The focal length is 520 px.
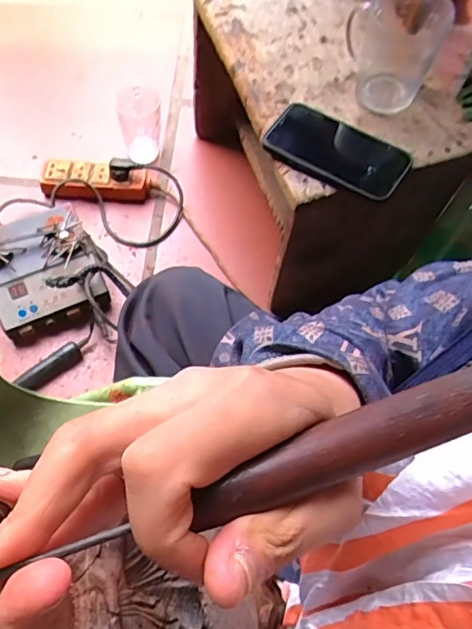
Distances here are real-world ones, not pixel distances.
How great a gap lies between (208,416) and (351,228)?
592 millimetres

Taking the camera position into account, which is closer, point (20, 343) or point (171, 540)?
point (171, 540)

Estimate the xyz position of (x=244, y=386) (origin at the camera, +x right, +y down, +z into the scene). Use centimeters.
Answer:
(0.2, 2.1, 15.3)

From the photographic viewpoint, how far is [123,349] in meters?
0.603

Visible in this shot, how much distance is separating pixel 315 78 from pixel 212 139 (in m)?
0.325

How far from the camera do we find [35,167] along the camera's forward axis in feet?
3.171

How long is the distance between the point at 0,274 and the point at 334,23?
57.7cm

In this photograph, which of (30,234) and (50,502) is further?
(30,234)

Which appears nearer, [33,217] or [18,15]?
[33,217]

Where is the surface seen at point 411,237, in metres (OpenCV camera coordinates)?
(0.237, -0.102, 0.758)

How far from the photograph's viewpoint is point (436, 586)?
0.242 m

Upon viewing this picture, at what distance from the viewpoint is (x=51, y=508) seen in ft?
0.436

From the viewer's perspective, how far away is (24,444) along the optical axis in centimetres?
51.1

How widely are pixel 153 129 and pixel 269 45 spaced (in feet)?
0.961

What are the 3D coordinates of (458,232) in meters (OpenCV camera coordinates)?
(0.293, -0.105, 0.744)

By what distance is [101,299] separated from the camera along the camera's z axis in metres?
0.830

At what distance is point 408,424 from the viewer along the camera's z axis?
0.161 m

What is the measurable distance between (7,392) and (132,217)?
0.514 meters

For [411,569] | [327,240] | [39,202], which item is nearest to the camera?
[411,569]

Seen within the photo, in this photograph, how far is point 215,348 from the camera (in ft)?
1.929

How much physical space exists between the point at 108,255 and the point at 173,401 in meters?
0.774

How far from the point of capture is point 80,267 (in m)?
0.802

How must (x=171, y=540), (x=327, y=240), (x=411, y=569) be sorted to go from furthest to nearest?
(x=327, y=240) > (x=411, y=569) > (x=171, y=540)
